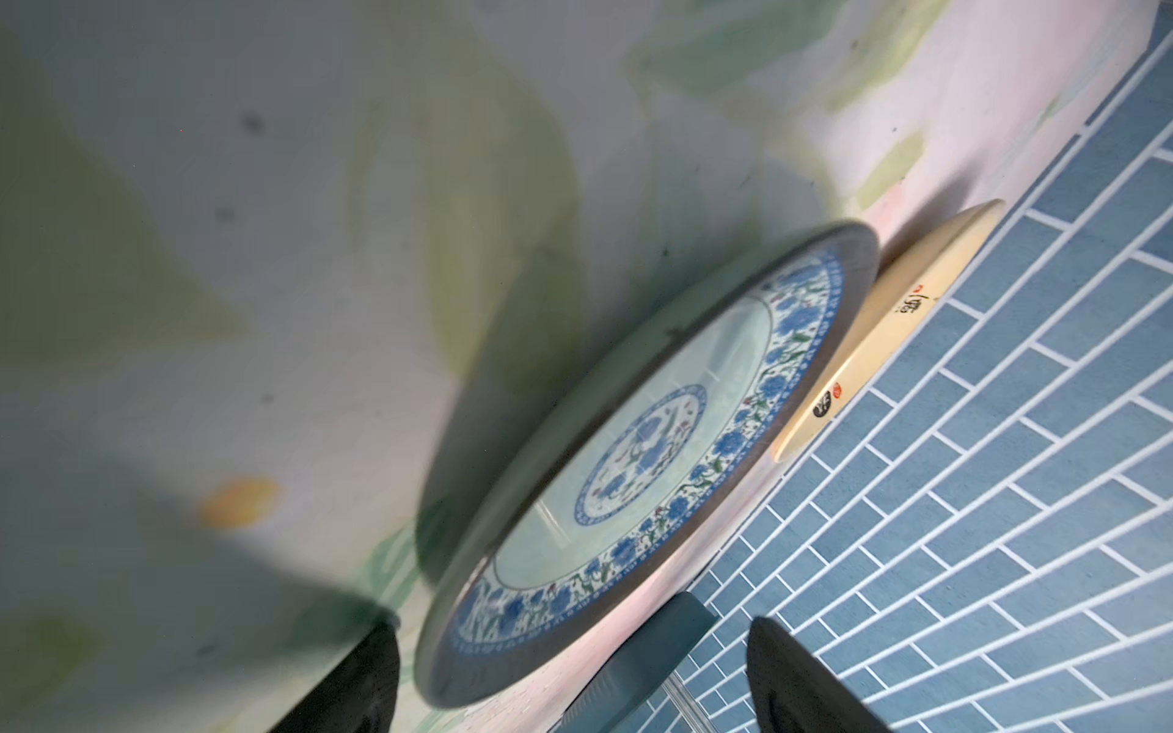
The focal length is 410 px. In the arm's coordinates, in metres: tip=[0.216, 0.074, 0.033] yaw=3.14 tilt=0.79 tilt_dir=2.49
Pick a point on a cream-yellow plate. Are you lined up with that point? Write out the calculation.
Cream-yellow plate: pixel (914, 281)
Spot straight below the gripper: (516, 542)
Error right in the image ≈ 0.199 m
Error up in the image ≈ -0.011 m, ignoring height (the point only appears above the landing spot because of the viewpoint)
Image right, in the arm's axes = (cos(yaw), sin(yaw)) = (cos(3.14), sin(3.14)) = (-1.000, 0.002)
Image up, in the arm's axes = (-sin(yaw), cos(yaw)) = (-0.002, -1.000)
Move = error right × image right + error up × image up = 0.199 × (-1.000, 0.002) + (-0.011) × (-0.002, -1.000) = (-0.199, 0.011) m
New position = tip + move = (0.216, 0.074) + (-0.199, 0.011) = (0.017, 0.085) m
Length of the move = √((-0.199)² + 0.011²) = 0.199 m
Lined up (within 0.02 m)? 0.199 ≥ 0.02, so no
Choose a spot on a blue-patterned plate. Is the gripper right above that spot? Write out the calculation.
Blue-patterned plate: pixel (596, 469)
Spot straight below the gripper: (516, 542)
Error right in the image ≈ 0.025 m
Error up in the image ≈ 0.009 m
Image right, in the arm's axes = (cos(yaw), sin(yaw)) = (cos(3.14), sin(3.14)) = (-1.000, 0.002)
Image up, in the arm's axes = (-sin(yaw), cos(yaw)) = (-0.002, -1.000)
Move = error right × image right + error up × image up = 0.025 × (-1.000, 0.002) + 0.009 × (-0.002, -1.000) = (-0.025, -0.009) m
New position = tip + move = (0.216, 0.074) + (-0.025, -0.009) = (0.191, 0.065) m
Length of the move = √((-0.025)² + (-0.009)²) = 0.027 m
Lined up (within 0.02 m)? 0.027 ≥ 0.02, so no
